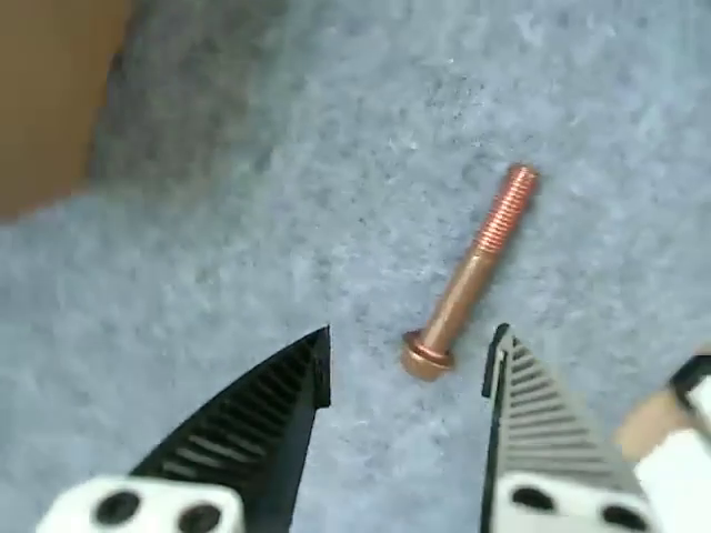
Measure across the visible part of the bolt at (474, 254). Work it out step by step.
Actual size ≈ 7.9 cm
Edge pixels: (415, 376), (518, 164)
Size in pixels = sqrt((518 - 415)^2 + (376 - 164)^2) = 236 px
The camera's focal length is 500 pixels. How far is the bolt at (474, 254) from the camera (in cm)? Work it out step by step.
Distance from the camera = focal length * actual size / size in pixels = 500 * 7.9 / 236 = 16.7 cm
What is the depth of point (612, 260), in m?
0.162
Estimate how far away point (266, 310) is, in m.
0.171
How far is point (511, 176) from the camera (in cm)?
14.9
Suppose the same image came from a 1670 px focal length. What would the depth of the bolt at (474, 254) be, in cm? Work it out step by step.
Distance from the camera = focal length * actual size / size in pixels = 1670 * 7.9 / 236 = 55.9 cm
